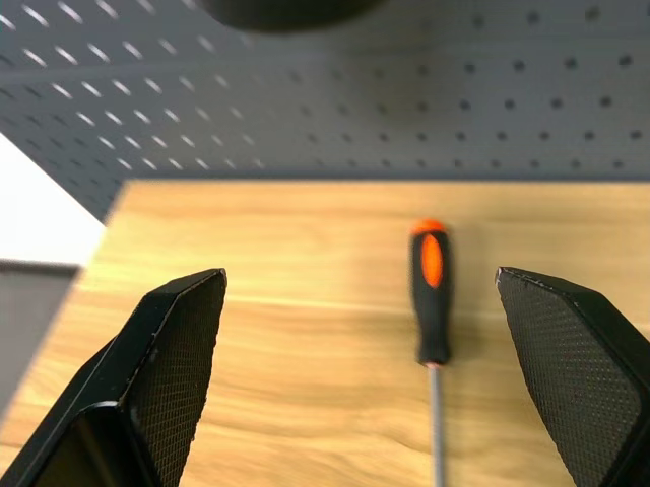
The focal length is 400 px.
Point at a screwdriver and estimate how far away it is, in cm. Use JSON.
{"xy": [430, 240], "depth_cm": 23.9}
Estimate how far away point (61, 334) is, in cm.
27.8
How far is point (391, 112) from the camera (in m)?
0.27
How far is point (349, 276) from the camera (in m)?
0.26
